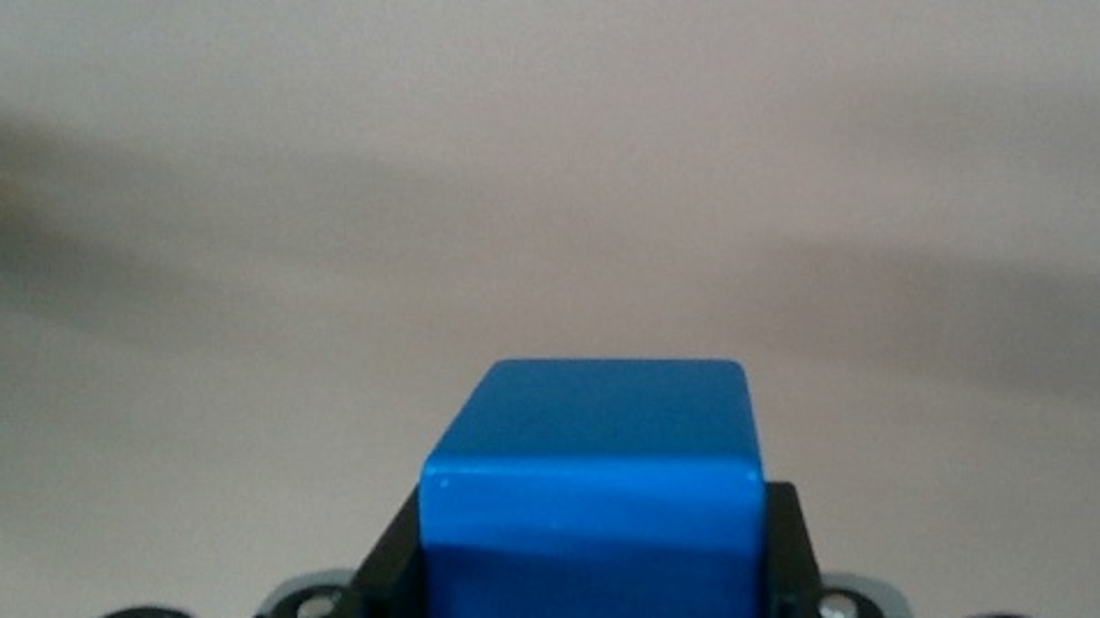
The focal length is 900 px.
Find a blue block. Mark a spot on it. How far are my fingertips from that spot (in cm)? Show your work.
Where the fingertips would meet: at (611, 531), depth ≈ 16.4 cm
Blue block: at (596, 490), depth ≈ 12.8 cm
Forward = object depth − fingertip depth = 12.8 − 16.4 = -3.6 cm
Right of the fingertips ≈ 0.0 cm
Down from the fingertips ≈ -1.9 cm
Total distance = √(forward² + right² + down²) = √((-3.6)² + 0.0² + (-1.9)²) = 4.1 cm
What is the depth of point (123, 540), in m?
0.508
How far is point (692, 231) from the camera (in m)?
0.406
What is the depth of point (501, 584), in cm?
12.9
